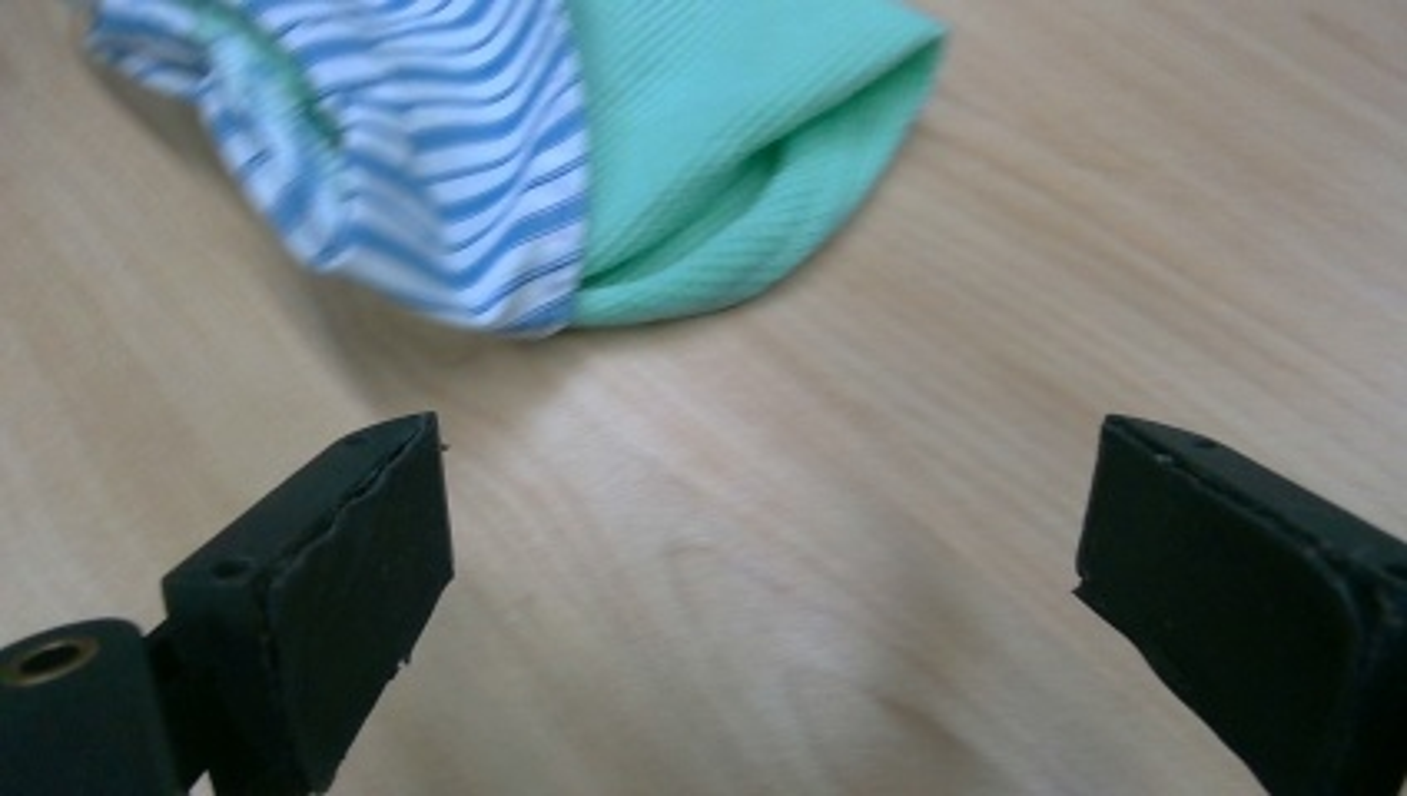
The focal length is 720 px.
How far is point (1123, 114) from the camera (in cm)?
17.7
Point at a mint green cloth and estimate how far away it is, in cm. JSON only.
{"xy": [754, 94], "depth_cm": 14.8}
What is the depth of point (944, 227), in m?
0.160
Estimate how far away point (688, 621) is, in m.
0.120
